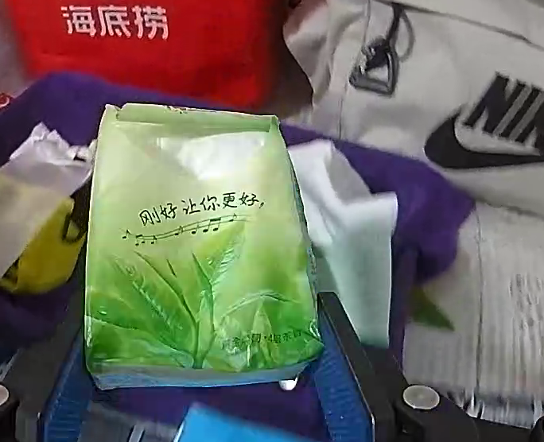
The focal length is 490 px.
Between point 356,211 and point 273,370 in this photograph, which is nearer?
point 273,370

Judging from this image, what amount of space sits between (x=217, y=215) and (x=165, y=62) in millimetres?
283

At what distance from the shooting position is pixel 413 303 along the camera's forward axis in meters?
0.294

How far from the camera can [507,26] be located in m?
0.278

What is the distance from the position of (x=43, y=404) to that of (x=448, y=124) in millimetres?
301

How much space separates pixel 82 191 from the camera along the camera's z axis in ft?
0.990

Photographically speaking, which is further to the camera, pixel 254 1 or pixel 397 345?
pixel 254 1

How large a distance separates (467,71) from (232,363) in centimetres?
26.8

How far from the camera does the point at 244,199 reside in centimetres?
12.1

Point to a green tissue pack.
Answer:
[196,240]

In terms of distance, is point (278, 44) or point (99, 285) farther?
point (278, 44)

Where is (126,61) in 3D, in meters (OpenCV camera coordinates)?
(-0.116, -0.129, 0.369)

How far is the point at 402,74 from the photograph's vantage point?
0.312m

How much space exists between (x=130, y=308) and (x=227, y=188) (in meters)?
0.039

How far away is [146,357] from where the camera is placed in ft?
0.320

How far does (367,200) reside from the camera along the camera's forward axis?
25.1 cm

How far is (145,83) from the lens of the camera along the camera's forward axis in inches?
15.08

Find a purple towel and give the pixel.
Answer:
(403, 188)

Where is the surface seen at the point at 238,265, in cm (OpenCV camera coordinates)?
(-0.8, 1.0, 11.2)
